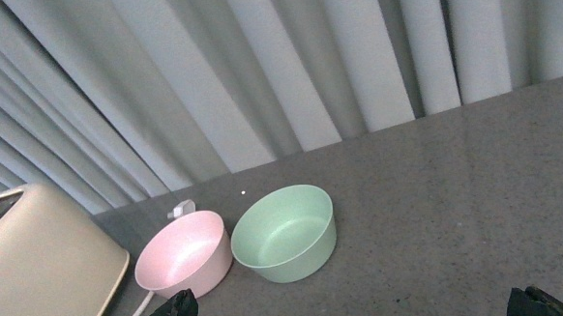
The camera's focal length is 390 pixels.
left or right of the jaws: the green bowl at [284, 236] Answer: Left
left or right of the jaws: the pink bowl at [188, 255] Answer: Left
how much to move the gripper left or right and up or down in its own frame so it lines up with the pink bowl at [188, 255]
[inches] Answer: Left: 6.5 inches, then down: 9.0 inches
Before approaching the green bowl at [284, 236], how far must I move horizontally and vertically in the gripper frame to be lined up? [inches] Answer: Left: 1.5 inches, then down: 7.2 inches
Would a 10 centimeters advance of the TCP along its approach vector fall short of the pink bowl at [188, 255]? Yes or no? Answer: Yes
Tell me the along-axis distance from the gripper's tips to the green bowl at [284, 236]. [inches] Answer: Approximately 11.9 inches
